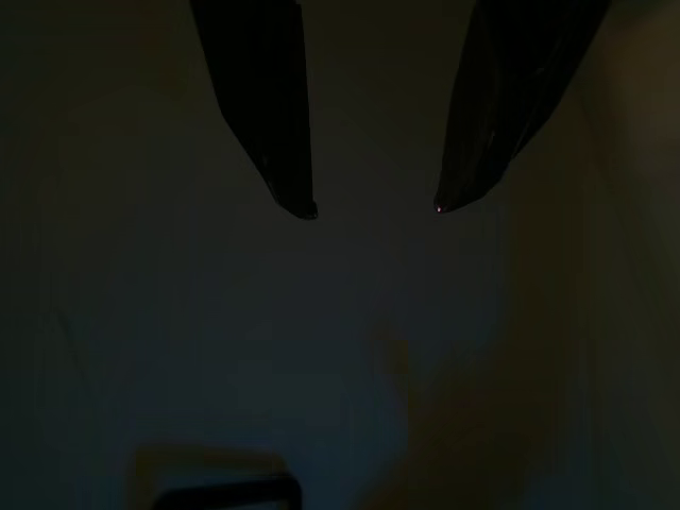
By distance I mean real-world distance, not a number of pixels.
As the crow flies, point (549, 62) to point (462, 64) is 0.02m.
Measured point to point, point (470, 200) and point (528, 129) are 0.02m apart.
Point (514, 152) lies at roughly 0.08m from the camera.
Measured point to point, point (461, 68) and point (514, 152) are 0.02m apart.
Measured from the camera, point (470, 200) sits behind point (549, 62) by 0.03m.
